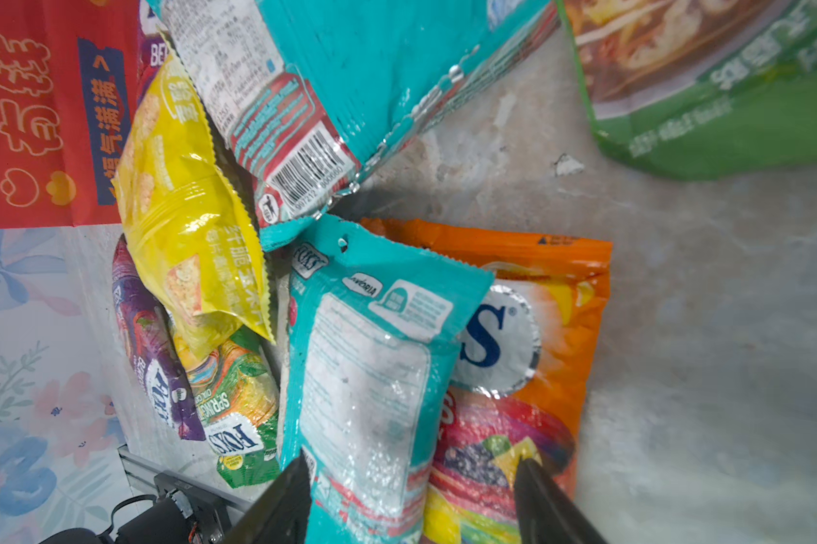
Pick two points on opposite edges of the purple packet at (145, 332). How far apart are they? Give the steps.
True size ≈ 17.9 cm
Edges: (116, 245), (180, 437)
Apparent size = √((180 - 116)² + (437 - 245)²) = 202 px
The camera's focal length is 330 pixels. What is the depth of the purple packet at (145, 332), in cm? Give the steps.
Distance = focal length · true size / apparent size = 330 · 17.9 / 202 = 29.2 cm
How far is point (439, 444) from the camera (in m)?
0.125
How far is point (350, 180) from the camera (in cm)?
12.2
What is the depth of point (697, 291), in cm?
9.8
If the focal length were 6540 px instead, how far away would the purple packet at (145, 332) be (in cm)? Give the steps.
Distance = focal length · true size / apparent size = 6540 · 17.9 / 202 = 579.5 cm
